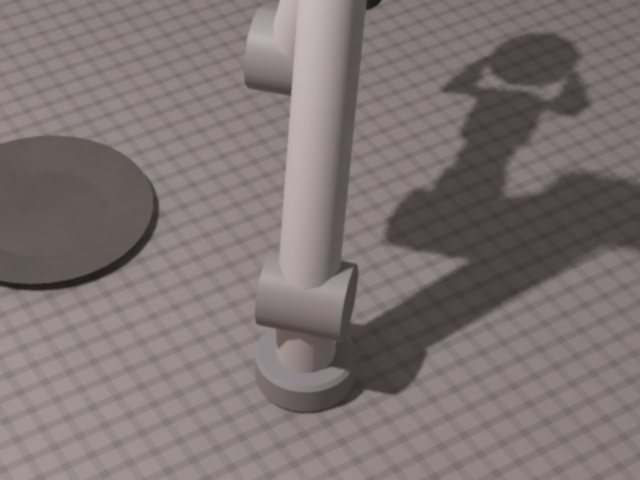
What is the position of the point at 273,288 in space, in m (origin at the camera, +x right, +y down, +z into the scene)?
(-0.041, 0.043, 1.410)

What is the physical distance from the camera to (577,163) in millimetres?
1754

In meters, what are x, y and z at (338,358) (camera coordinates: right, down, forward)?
(0.017, 0.111, 1.487)

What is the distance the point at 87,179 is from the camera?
170.6cm

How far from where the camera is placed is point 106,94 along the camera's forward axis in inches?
71.64

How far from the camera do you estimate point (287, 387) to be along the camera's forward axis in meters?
1.463

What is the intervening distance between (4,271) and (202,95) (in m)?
0.354

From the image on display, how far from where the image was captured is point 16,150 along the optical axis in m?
1.725

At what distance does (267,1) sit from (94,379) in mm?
640

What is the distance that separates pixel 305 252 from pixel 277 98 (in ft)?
1.548

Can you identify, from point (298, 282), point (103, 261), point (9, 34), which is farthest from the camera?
point (9, 34)

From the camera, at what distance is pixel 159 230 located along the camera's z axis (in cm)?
165.8

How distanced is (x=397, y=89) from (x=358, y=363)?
0.430m

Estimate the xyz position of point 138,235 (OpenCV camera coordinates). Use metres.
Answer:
(-0.186, -0.005, 1.631)

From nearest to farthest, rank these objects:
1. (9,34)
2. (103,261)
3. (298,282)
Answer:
(298,282), (103,261), (9,34)

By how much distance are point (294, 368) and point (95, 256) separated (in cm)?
26.6

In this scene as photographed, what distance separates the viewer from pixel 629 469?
4.743 feet

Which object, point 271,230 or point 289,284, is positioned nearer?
point 289,284

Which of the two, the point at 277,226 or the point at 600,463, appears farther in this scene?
the point at 277,226

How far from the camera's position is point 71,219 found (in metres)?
1.661

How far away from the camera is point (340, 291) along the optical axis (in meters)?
1.402

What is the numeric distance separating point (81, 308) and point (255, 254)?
18.8 centimetres

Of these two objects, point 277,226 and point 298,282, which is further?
point 277,226
